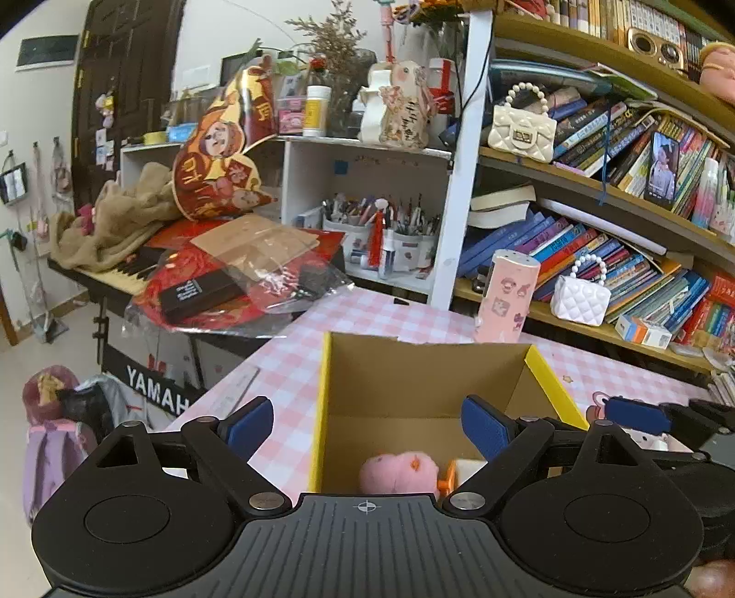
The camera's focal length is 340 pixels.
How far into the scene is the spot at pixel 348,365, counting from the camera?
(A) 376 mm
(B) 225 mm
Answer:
A
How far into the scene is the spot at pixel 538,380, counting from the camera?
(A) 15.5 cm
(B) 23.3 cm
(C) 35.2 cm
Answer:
C
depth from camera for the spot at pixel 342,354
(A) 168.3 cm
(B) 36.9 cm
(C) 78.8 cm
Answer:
B
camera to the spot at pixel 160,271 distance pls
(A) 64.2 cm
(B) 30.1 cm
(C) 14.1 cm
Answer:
A
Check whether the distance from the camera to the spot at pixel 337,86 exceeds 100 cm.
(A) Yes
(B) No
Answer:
B
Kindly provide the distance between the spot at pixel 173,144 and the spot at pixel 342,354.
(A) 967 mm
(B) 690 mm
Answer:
A
